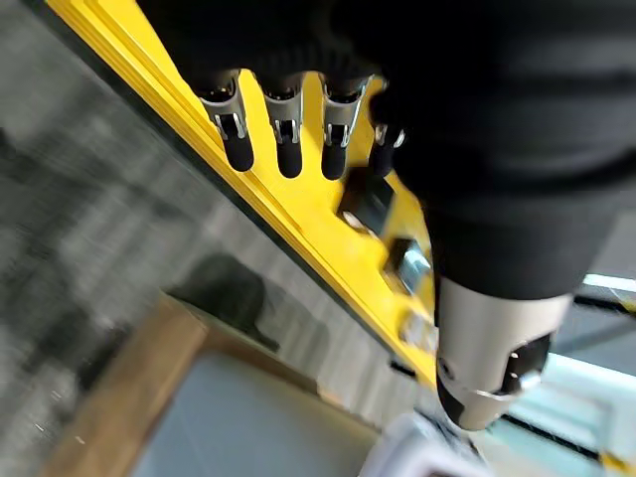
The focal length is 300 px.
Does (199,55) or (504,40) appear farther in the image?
(199,55)

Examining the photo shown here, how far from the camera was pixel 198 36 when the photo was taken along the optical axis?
0.071 meters

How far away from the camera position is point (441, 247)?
0.064 m

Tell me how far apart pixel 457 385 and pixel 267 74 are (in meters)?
0.097

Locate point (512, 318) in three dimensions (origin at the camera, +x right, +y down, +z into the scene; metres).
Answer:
(0.038, 0.015, 0.062)

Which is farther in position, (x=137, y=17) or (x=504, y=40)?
(x=137, y=17)

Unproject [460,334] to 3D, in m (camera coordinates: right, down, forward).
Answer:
(0.032, 0.021, 0.071)

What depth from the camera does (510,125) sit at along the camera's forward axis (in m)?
0.043

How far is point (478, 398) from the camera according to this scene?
0.078 metres

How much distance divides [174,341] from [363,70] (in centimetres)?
46.6

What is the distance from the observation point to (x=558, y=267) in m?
0.054

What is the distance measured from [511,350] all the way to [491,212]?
3.5 centimetres

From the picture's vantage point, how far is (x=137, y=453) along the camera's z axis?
34.3 centimetres

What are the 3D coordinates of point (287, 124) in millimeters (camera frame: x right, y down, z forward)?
(-18, -58, 143)

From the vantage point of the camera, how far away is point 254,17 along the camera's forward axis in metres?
0.061

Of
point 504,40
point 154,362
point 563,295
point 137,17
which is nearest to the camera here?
point 504,40

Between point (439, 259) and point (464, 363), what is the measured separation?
28mm

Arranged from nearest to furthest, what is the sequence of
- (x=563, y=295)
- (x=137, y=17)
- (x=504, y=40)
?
(x=504, y=40), (x=563, y=295), (x=137, y=17)

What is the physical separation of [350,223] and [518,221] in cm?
44.9

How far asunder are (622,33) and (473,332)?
0.056m

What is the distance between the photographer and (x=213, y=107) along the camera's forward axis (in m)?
0.128

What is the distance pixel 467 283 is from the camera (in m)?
0.063

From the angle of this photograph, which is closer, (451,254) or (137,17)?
(451,254)
